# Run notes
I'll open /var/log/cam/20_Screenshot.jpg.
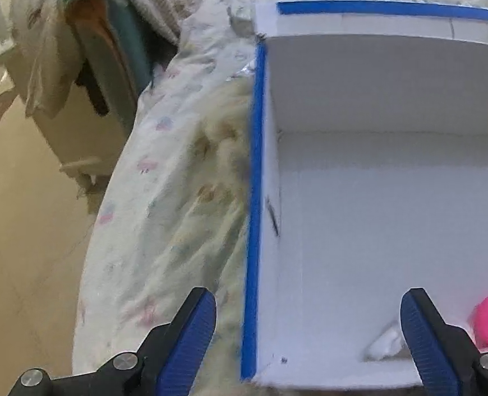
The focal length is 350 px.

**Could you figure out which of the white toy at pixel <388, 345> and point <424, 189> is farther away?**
point <424, 189>

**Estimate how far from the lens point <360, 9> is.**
405 mm

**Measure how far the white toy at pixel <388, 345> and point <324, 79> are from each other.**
216 mm

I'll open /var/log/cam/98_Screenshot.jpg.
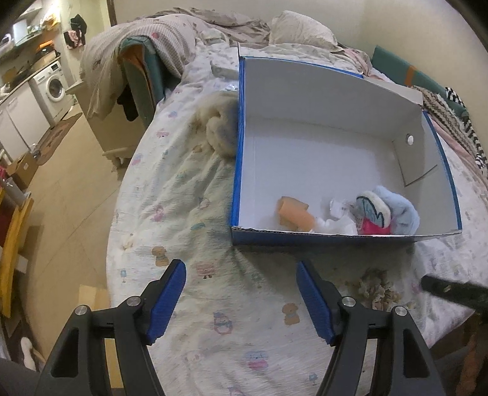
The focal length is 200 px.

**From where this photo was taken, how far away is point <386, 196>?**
218 mm

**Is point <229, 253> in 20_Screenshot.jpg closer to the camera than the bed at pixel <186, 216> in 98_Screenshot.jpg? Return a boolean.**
false

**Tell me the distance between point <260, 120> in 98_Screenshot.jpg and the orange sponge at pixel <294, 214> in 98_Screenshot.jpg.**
181 mm

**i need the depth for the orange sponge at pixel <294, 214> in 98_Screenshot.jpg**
236 mm

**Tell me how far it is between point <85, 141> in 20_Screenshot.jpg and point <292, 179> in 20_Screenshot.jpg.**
788 mm

